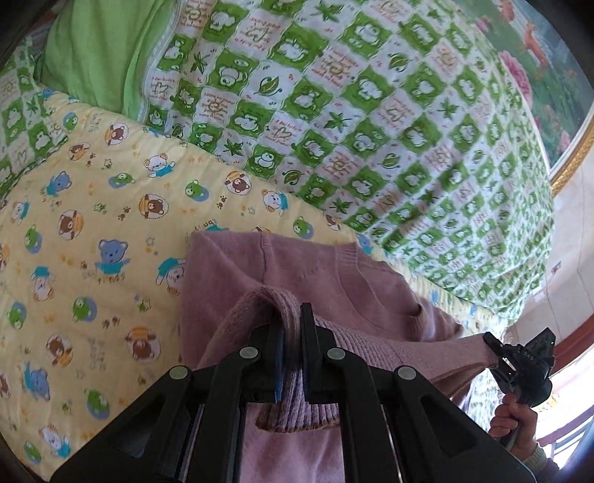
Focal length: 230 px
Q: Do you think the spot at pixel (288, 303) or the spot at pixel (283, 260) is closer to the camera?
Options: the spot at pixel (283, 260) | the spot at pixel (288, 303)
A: the spot at pixel (288, 303)
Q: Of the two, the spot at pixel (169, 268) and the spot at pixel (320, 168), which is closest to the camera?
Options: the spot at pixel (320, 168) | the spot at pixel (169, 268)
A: the spot at pixel (169, 268)
